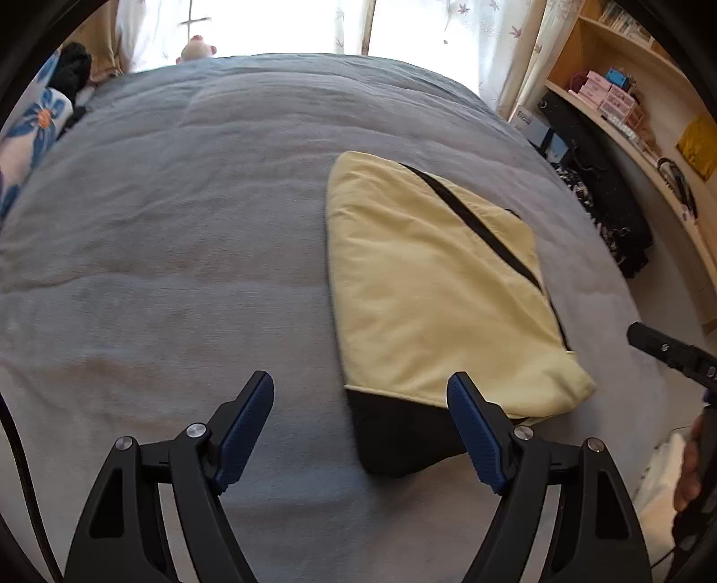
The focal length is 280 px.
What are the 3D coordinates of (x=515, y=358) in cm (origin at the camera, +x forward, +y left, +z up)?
(21.6, -14.3, -5.0)

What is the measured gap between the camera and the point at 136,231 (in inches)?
9.20

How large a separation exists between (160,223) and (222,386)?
0.206m

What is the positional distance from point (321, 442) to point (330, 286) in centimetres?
13.5

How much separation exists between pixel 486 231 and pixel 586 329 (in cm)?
23.6

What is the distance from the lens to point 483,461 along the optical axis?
72 millimetres

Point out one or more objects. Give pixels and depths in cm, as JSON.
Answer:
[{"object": "grey bed cover", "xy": [179, 251], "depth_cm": 23.2}]

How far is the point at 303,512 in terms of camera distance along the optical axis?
15.3 cm

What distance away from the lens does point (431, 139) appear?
467 mm

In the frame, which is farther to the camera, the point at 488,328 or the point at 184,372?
the point at 488,328

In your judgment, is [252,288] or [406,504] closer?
[406,504]

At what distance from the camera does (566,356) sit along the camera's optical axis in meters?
0.215

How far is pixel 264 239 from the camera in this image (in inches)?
10.23

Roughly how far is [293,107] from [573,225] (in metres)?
0.644

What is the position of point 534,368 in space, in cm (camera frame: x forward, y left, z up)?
(20.8, -16.2, -5.9)

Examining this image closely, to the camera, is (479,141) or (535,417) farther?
(479,141)

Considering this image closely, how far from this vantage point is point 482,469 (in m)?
0.071

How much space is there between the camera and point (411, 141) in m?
0.445
